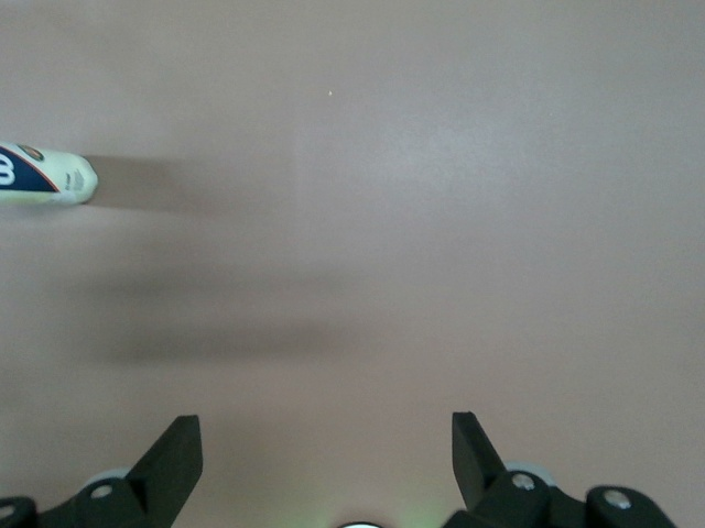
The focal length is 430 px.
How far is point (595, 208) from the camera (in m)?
0.62
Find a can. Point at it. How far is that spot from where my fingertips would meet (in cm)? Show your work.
Where the fingertips would meet: at (326, 420), depth ≈ 16.4 cm
Can: at (47, 176), depth ≈ 52.3 cm
Forward = object depth - fingertip depth = 52.3 - 16.4 = 35.9 cm
Right of the fingertips ≈ -37.0 cm
Down from the fingertips ≈ -17.1 cm
Distance = √(forward² + right² + down²) = √(35.9² + (-37.0)² + (-17.1)²) = 54.3 cm
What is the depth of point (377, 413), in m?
0.68
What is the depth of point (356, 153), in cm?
62.0
